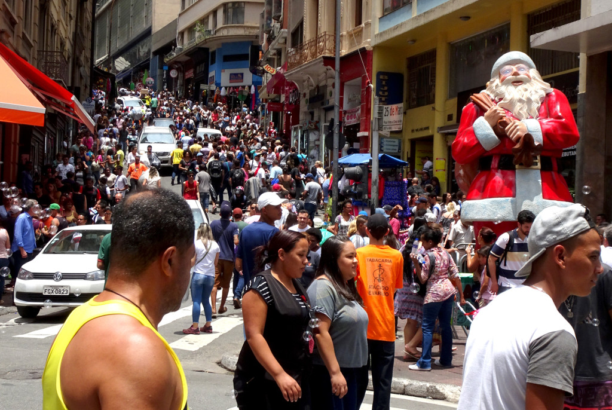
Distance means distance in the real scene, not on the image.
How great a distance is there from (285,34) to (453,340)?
109 feet

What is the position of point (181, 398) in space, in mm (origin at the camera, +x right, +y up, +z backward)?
(-351, -549, -2092)

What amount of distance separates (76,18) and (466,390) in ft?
139

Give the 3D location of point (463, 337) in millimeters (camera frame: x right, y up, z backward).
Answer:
(2441, -2052, -11461)

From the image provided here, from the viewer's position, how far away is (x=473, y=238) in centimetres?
1316

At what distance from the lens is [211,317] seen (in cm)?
1216

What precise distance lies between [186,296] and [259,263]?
823 centimetres

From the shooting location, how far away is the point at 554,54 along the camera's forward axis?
1756 centimetres

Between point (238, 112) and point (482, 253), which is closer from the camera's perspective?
point (482, 253)

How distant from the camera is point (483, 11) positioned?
20031 mm

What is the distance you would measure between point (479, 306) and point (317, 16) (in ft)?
84.5

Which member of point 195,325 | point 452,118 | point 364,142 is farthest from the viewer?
point 364,142

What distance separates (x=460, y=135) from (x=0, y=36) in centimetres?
1370

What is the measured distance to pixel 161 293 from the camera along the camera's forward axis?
2197 mm

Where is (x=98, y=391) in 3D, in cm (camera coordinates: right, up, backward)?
(-55, -49, -195)

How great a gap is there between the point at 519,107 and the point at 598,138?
22.2ft

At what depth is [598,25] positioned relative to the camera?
12.2 metres

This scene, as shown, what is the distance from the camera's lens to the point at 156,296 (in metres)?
2.19

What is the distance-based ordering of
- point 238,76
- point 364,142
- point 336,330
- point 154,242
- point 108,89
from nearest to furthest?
point 154,242, point 336,330, point 364,142, point 108,89, point 238,76

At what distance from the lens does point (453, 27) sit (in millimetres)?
22078

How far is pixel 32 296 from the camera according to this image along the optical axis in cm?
1188

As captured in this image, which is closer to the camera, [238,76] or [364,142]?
[364,142]

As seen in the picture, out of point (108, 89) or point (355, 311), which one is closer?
point (355, 311)
